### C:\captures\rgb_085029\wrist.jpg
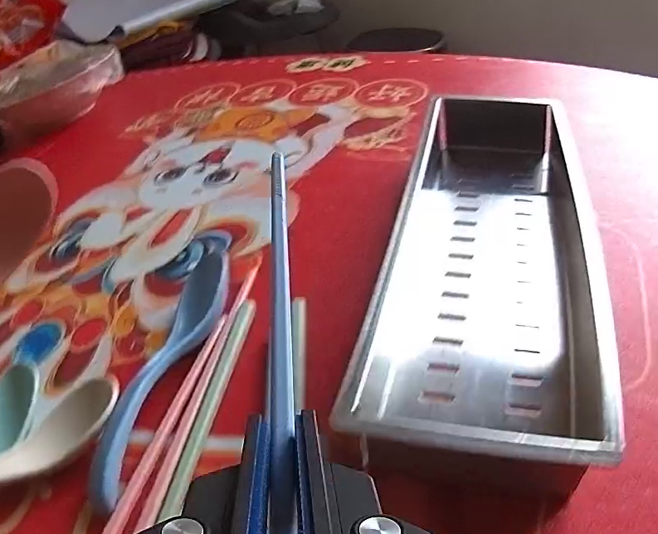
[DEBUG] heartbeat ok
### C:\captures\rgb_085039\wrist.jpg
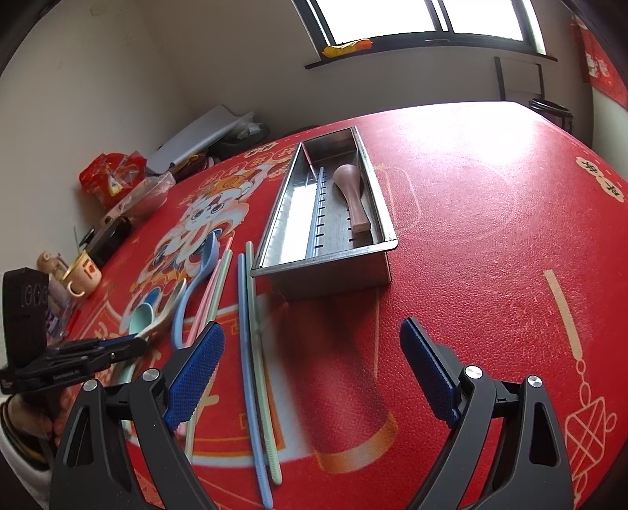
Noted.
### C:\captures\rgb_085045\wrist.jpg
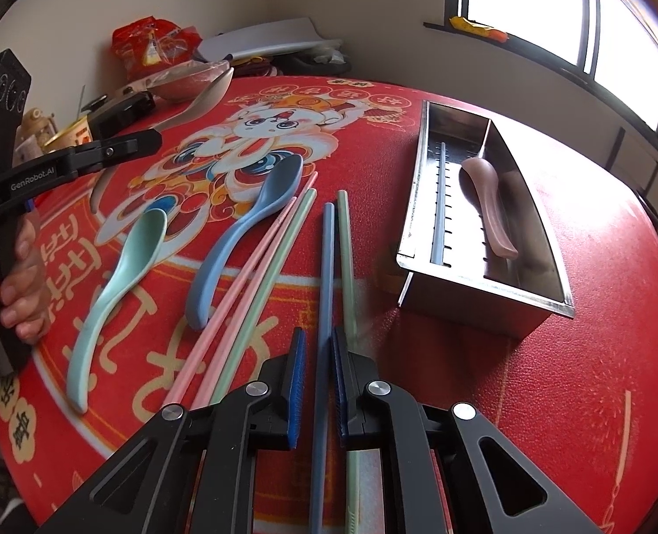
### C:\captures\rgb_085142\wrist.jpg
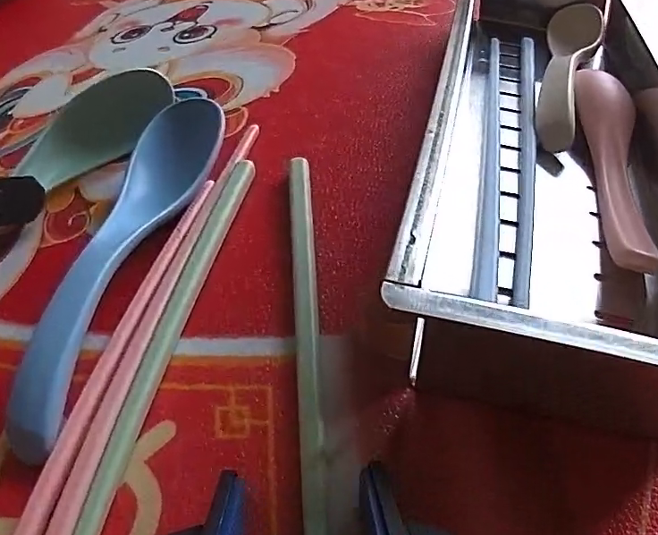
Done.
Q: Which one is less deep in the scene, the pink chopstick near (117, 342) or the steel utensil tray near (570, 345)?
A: steel utensil tray
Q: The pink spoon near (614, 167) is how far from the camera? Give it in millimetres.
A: 195
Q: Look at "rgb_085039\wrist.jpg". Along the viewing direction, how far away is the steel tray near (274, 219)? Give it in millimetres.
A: 201
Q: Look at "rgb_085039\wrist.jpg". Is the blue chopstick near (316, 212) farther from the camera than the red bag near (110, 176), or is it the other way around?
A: red bag
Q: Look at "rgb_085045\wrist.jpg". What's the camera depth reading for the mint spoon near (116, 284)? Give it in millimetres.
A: 136
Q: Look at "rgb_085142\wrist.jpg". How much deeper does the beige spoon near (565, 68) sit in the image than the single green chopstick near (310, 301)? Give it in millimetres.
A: 64
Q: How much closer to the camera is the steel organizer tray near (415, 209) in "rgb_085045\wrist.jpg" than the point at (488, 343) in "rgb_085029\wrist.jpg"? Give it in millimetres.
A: 99
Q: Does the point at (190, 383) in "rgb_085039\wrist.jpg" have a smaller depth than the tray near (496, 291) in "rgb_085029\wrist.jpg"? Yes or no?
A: Yes
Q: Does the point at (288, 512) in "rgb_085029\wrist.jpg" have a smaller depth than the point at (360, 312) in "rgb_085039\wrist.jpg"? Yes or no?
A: Yes
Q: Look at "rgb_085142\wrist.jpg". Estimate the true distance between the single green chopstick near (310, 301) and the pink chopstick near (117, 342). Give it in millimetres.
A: 58
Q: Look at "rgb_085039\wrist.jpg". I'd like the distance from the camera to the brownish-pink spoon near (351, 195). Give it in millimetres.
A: 244
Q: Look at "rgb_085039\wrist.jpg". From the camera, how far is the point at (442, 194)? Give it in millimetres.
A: 209
